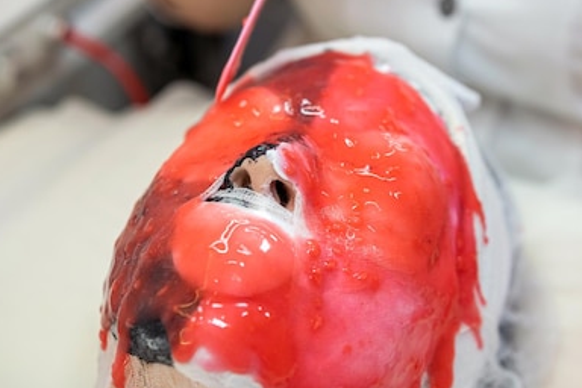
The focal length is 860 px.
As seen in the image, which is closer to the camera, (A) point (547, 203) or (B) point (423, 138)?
(B) point (423, 138)

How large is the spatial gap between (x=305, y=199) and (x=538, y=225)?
32 centimetres

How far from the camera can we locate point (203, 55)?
1150 millimetres

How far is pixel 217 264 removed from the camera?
16.9 inches

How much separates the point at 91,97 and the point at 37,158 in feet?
0.88

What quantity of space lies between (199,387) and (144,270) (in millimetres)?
67

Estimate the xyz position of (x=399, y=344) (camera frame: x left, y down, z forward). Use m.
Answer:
(-0.06, 0.08, 0.46)

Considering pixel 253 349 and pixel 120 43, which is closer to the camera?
pixel 253 349

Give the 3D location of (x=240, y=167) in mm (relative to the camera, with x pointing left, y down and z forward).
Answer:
(27, -14, 460)

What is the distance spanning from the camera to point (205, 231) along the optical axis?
0.44 meters

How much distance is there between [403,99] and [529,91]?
0.26 metres

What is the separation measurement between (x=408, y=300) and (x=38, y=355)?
31 cm

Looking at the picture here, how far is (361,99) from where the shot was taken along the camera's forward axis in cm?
54

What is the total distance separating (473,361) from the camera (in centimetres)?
53

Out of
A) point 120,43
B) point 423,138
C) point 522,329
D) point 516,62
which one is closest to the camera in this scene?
point 423,138

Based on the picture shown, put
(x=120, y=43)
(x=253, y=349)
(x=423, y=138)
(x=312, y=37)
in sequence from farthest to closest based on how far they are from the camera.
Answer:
(x=120, y=43), (x=312, y=37), (x=423, y=138), (x=253, y=349)

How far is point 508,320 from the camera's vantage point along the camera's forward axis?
62 centimetres

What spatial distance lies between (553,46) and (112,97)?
61cm

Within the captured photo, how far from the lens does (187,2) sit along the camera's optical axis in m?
0.92

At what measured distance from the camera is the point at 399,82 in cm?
57

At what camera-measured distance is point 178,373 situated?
0.43m

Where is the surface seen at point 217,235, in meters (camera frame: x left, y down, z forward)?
(0.04, 0.02, 0.43)

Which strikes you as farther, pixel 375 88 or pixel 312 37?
pixel 312 37
